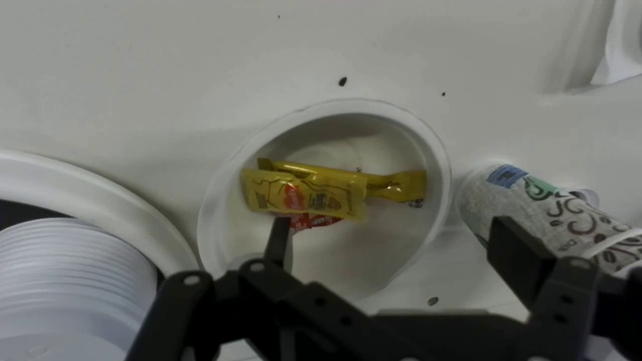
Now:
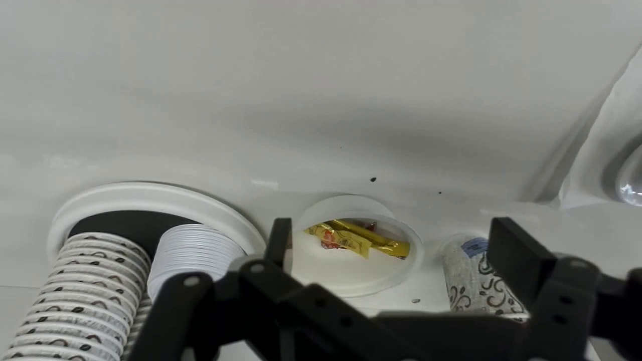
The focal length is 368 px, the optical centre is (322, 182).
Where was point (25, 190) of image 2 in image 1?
out of view
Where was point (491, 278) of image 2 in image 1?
[555, 200]
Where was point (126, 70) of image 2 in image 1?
out of view
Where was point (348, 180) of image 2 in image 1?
[305, 89]
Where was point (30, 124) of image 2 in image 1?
out of view
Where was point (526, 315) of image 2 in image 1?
[640, 231]
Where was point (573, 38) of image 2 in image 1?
out of view
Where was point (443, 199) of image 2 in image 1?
[450, 105]
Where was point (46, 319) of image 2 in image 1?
out of view
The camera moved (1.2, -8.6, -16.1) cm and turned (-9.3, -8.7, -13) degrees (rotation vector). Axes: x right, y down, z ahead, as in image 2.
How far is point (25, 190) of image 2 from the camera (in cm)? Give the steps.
Same point in image 1: out of view, so can't triangulate
Depth by eye ≈ 36.5 cm
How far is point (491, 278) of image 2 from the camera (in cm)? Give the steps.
Same point in image 1: (555, 200)
Lens distortion: small
Without the rotation = (555, 200) rotated by (9.3, 8.7, 13) degrees = (635, 204)
Shift in x = 635 − 491 = 144 px
Pixels from centre = 635 − 322 = 313 px
Depth = (focal length × move right − pixels from centre × move ahead) / shift = (368 × 1.2 − 313 × (-16.1)) / 144 = (441.6 − (-5039.3)) / 144 = 5480.9 / 144 = 38.1 cm
